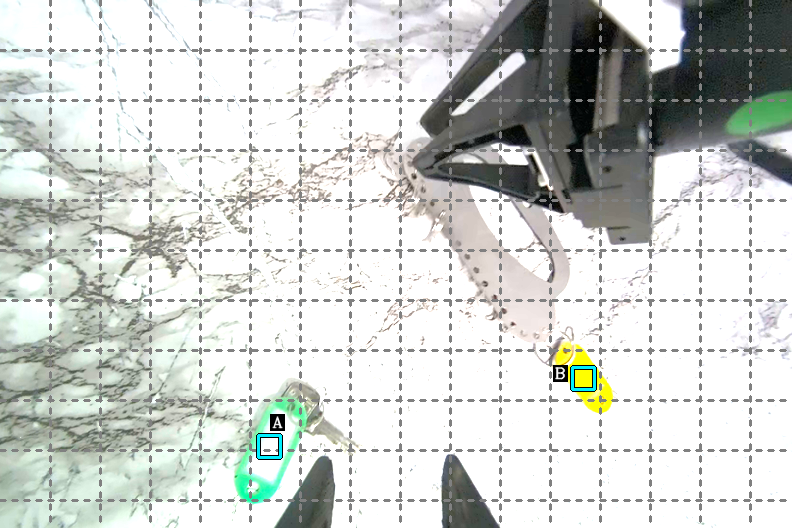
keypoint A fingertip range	93 millimeters
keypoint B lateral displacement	Right by 131 millimeters
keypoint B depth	208 millimeters
